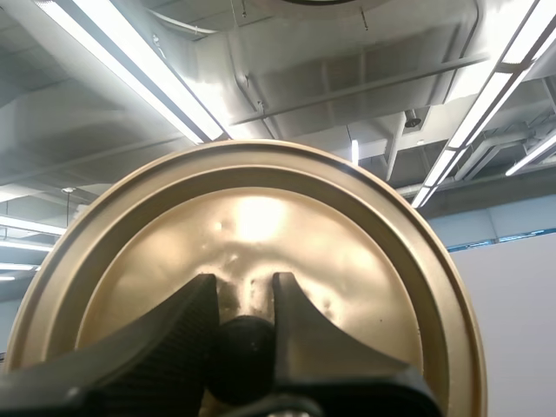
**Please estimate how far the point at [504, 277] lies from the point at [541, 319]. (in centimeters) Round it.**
~7 centimeters

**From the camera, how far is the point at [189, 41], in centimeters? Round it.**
~214 centimeters

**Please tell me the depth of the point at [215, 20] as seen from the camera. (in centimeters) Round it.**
~213 centimeters

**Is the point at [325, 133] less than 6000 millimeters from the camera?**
yes

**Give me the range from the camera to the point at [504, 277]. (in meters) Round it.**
~0.48 meters

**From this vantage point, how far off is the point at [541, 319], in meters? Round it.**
~0.46 meters

